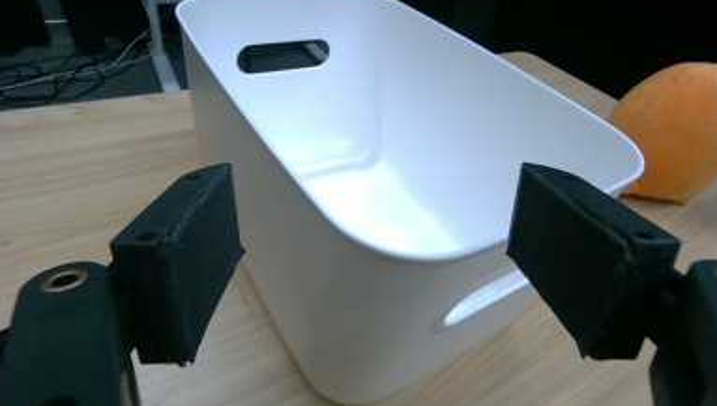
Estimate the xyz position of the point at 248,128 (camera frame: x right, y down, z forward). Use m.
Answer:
(-0.050, -0.034, 0.184)

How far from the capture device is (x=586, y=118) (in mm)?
239

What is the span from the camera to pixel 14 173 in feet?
1.045

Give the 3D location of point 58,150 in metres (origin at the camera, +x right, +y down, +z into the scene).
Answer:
(-0.261, -0.046, 0.348)

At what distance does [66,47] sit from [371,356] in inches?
84.07

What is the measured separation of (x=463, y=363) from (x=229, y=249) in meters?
0.225

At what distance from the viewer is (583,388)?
0.275 m

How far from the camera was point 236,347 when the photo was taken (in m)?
0.254

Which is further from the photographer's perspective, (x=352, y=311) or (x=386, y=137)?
(x=386, y=137)

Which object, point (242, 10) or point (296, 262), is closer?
point (296, 262)

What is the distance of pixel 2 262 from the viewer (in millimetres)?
259

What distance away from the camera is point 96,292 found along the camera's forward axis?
0.064 meters

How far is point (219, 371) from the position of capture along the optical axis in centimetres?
24.1

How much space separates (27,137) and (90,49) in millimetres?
1747

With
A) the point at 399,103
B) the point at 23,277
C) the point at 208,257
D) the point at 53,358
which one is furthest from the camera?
the point at 399,103

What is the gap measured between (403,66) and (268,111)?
0.414 feet

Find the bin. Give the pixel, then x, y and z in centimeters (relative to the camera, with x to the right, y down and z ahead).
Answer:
(367,169), at (0.9, -3.3, 40.3)

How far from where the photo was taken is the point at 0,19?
1567 millimetres
